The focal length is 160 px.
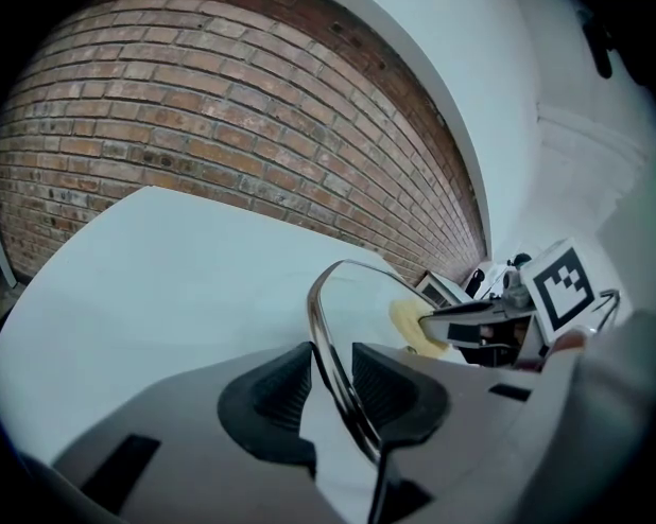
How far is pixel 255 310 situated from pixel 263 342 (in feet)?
0.13

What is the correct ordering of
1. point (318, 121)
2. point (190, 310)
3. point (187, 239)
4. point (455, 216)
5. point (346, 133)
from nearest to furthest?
point (190, 310) → point (187, 239) → point (318, 121) → point (346, 133) → point (455, 216)

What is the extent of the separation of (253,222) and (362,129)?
480mm

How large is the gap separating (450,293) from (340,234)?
1.07m

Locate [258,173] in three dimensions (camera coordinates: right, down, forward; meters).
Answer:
(-0.213, -0.271, 0.433)

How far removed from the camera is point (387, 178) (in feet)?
2.00

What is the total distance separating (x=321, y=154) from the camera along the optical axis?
46.7cm

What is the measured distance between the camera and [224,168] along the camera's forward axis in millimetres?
383

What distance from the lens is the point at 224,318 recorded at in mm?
141

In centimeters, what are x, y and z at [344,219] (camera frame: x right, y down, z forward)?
(6.8, -18.1, 65.4)

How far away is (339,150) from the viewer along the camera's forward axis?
477mm

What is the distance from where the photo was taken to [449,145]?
59.9 cm

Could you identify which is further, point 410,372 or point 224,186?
point 224,186

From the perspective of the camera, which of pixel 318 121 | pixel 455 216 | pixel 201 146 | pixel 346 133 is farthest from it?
pixel 455 216

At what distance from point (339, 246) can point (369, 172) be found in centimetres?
33.1

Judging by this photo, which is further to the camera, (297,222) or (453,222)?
(453,222)

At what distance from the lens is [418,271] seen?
1.21 metres

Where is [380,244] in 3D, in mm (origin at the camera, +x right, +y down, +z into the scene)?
(283, -96, 834)

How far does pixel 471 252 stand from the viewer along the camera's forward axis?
1601 mm

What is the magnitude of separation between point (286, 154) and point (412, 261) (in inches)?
40.96

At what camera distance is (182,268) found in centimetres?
15.4

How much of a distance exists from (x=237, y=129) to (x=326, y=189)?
0.34m

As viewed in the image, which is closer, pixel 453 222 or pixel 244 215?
pixel 244 215
